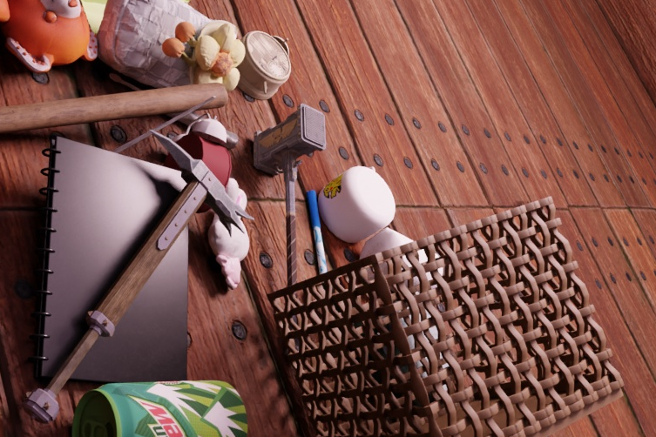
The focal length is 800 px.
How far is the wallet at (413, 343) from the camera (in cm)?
105.0
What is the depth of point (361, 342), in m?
0.963
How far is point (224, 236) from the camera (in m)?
0.902
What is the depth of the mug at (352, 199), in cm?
111.0
